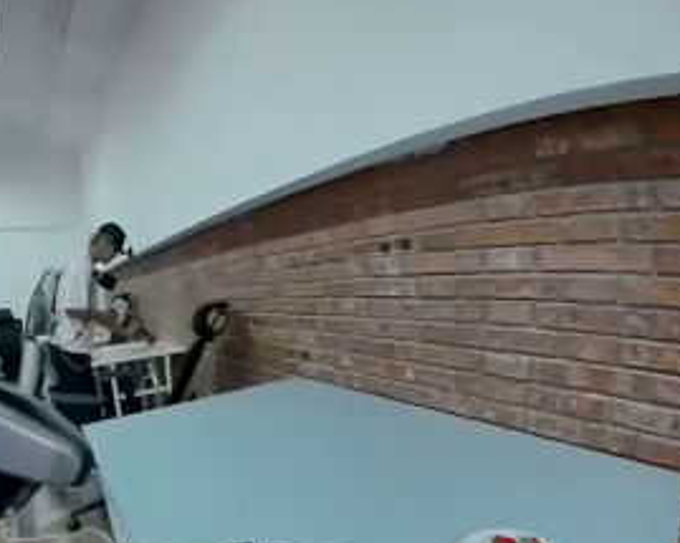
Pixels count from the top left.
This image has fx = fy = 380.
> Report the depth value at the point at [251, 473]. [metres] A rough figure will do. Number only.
0.6
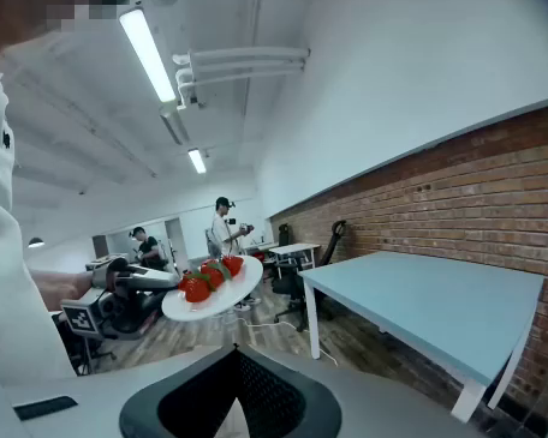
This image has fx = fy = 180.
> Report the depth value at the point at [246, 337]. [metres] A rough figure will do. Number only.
1.5
